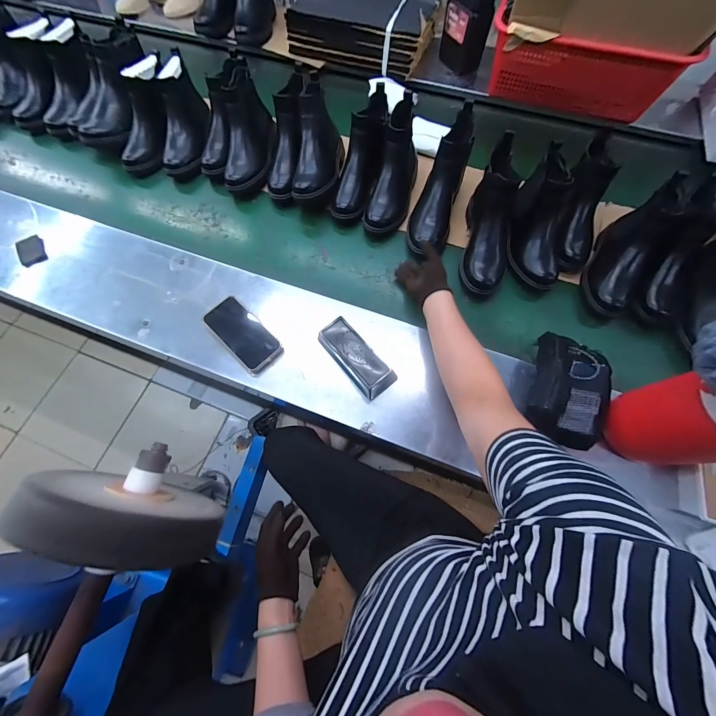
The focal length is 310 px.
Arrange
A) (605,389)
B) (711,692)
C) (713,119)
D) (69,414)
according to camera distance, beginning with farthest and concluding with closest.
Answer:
(69,414) > (713,119) > (605,389) > (711,692)

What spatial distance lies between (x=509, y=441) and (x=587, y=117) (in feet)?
3.127

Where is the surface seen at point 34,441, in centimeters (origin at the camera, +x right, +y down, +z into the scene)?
(-143.3, 37.2, 137.6)

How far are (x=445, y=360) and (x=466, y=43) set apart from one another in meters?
0.895

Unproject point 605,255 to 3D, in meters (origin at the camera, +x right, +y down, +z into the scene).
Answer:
(0.504, -0.208, 0.632)

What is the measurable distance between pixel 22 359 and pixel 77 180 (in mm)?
1078

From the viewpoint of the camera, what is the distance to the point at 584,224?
642 mm

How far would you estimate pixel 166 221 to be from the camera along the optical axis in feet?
2.482

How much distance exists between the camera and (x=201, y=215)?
30.14 inches

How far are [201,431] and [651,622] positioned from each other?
4.577ft

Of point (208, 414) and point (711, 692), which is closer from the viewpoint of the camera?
point (711, 692)

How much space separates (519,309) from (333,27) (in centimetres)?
90.9

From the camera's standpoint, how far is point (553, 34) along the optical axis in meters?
0.663

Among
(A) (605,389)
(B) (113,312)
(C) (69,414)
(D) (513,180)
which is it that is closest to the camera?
(A) (605,389)

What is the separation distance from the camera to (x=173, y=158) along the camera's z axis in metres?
0.784

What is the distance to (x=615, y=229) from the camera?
25.06 inches

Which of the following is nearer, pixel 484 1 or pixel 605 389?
pixel 605 389

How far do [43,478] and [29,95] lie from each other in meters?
1.168

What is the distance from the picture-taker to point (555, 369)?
49.5cm

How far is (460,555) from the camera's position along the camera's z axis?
0.918ft

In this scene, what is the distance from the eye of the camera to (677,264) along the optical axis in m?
0.580

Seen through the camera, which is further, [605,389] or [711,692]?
[605,389]

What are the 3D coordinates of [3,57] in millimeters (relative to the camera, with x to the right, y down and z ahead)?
(-1001, -850, 877)
